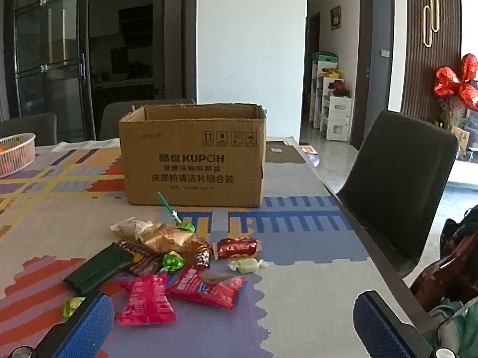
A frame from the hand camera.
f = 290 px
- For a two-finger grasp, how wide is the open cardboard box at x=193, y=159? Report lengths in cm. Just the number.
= 22.9
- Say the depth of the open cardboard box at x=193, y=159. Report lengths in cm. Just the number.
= 44.4
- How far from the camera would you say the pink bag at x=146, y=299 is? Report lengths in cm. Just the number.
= 26.5
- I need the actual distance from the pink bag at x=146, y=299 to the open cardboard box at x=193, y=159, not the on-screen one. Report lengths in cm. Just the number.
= 24.3
